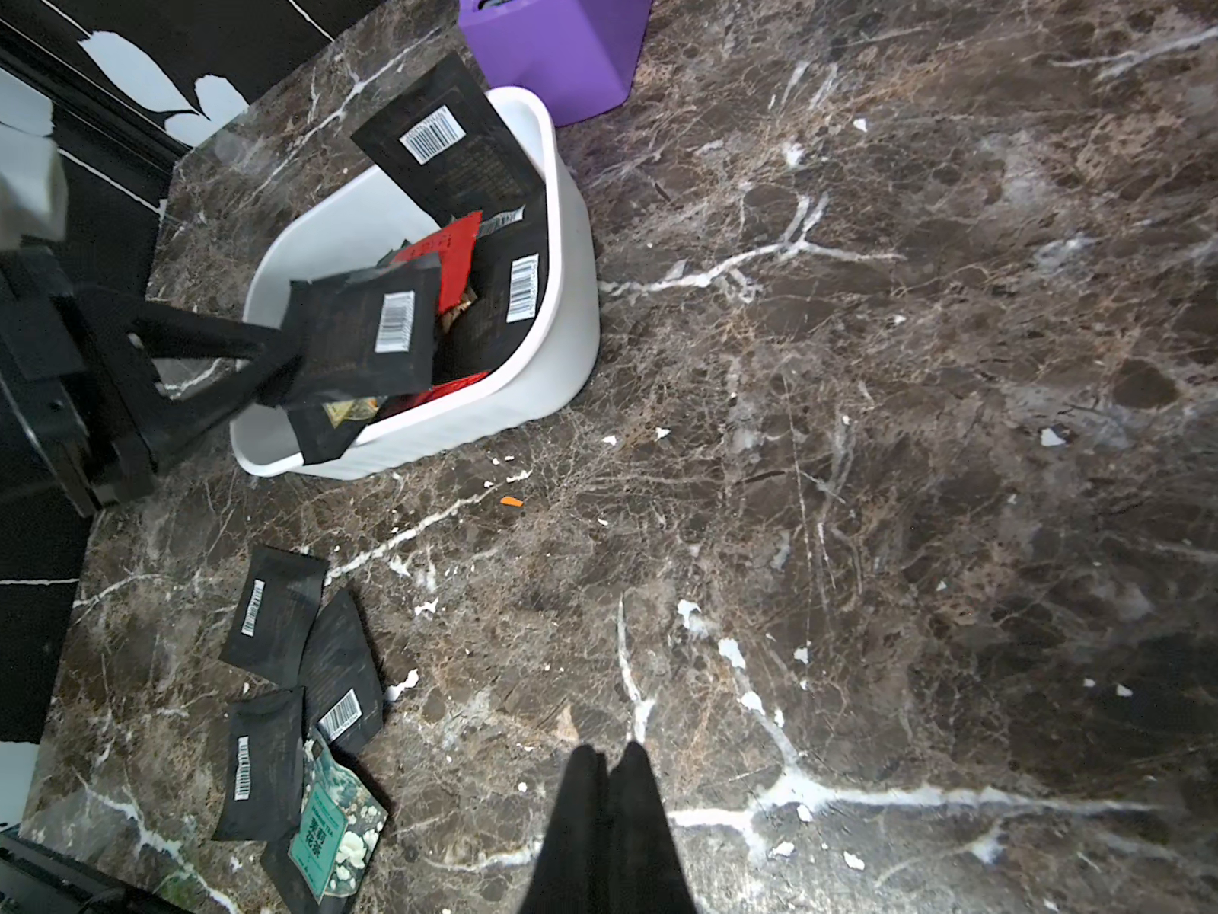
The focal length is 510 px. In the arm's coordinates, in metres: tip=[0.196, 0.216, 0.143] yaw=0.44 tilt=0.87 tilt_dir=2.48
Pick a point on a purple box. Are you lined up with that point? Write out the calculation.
Purple box: at (559, 49)
Spot straight below the gripper: (760, 693)
Offset right in the image ≈ -0.075 m
Offset up in the image ≈ 0.318 m
Image right, in the arm's axes = (cos(yaw), sin(yaw)) = (cos(0.44), sin(0.44)) = (0.905, 0.426)
Image up, in the arm's axes = (-sin(yaw), cos(yaw)) = (-0.426, 0.905)
Move = offset right × image right + offset up × image up = -0.075 × (0.905, 0.426) + 0.318 × (-0.426, 0.905) = (-0.203, 0.256) m
New position = tip + move = (0.196, 0.216) + (-0.203, 0.256) = (-0.007, 0.472) m
Distance to move = √((-0.203)² + 0.256²) = 0.327 m
Lined up (within 0.02 m)? 0.327 ≥ 0.02, so no
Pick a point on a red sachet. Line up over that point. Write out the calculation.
Red sachet: at (453, 242)
Spot straight below the gripper: (760, 693)
Offset right in the image ≈ -0.132 m
Offset up in the image ≈ 0.209 m
Image right, in the arm's axes = (cos(yaw), sin(yaw)) = (cos(0.44), sin(0.44)) = (0.905, 0.426)
Image up, in the arm's axes = (-sin(yaw), cos(yaw)) = (-0.426, 0.905)
Move = offset right × image right + offset up × image up = -0.132 × (0.905, 0.426) + 0.209 × (-0.426, 0.905) = (-0.208, 0.133) m
New position = tip + move = (0.196, 0.216) + (-0.208, 0.133) = (-0.012, 0.349) m
Distance to move = √((-0.208)² + 0.133²) = 0.247 m
Lined up to begin with (within 0.02 m)? 0.247 ≥ 0.02, so no
